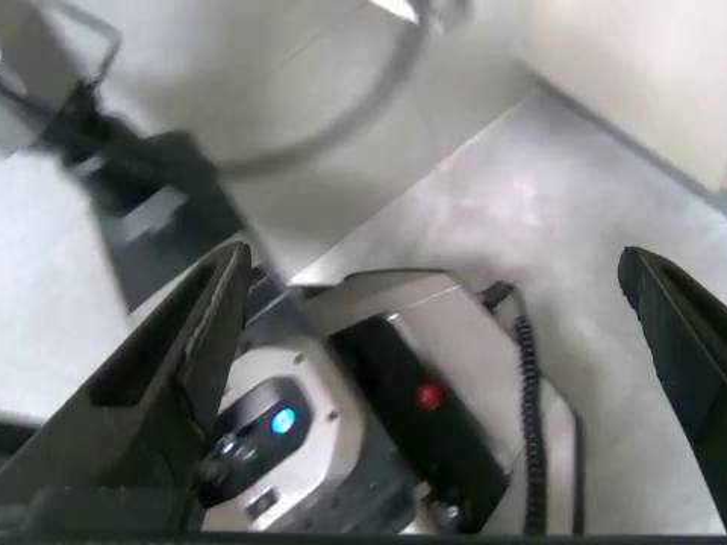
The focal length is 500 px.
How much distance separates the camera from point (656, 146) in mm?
688

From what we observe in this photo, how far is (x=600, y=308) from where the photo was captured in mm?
750

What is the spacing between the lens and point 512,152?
935mm

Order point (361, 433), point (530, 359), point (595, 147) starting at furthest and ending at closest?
1. point (595, 147)
2. point (530, 359)
3. point (361, 433)

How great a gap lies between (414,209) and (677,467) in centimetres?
61.5

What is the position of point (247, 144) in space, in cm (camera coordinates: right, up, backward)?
(-18.0, 20.1, -79.5)

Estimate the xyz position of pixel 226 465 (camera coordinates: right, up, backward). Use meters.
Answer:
(-0.124, -0.176, -0.464)

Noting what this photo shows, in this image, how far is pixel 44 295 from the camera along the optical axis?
2.589ft

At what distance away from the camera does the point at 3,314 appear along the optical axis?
783mm

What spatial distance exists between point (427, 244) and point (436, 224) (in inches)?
1.71

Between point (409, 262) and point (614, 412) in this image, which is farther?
point (409, 262)

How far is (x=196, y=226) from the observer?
58.6 cm

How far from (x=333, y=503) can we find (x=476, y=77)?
0.75 metres

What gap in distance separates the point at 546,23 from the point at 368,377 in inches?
22.93

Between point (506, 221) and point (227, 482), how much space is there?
0.64 m

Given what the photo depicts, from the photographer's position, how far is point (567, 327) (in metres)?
0.76

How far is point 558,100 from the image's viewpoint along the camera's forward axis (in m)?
0.92

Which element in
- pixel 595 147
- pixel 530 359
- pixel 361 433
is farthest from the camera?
pixel 595 147

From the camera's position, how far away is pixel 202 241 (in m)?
0.57

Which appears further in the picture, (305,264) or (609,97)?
(305,264)

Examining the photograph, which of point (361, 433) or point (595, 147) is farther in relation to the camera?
point (595, 147)

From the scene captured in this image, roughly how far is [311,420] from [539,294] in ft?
1.63

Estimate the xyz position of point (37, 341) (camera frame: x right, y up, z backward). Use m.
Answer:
(-0.529, -0.112, -0.850)
